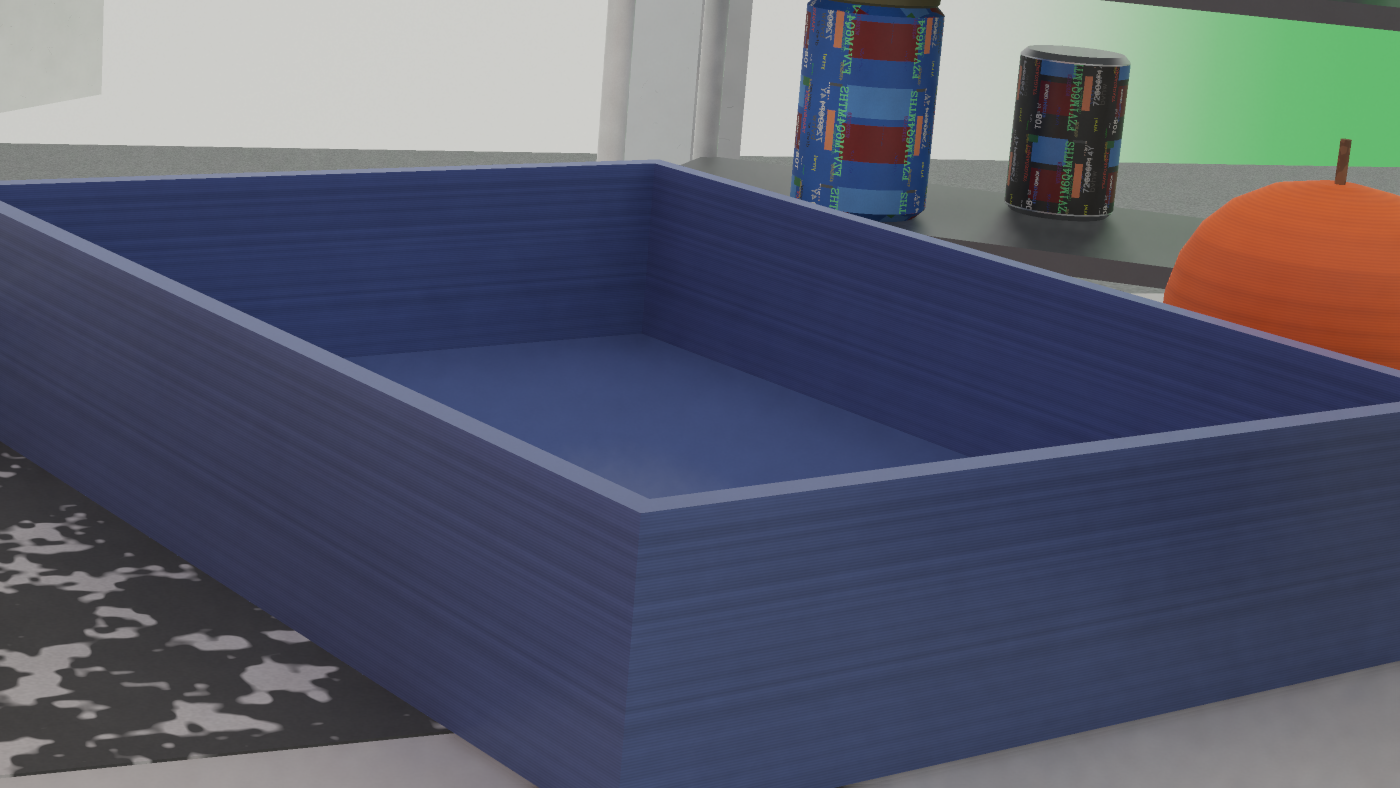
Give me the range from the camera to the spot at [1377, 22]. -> approximately 5.0 feet
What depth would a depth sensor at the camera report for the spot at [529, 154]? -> approximately 17.4 feet
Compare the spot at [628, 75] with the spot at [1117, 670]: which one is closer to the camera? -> the spot at [1117, 670]
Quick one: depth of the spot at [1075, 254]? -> approximately 5.3 feet
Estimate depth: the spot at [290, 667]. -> approximately 1.4 feet
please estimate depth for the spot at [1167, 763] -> approximately 1.3 feet
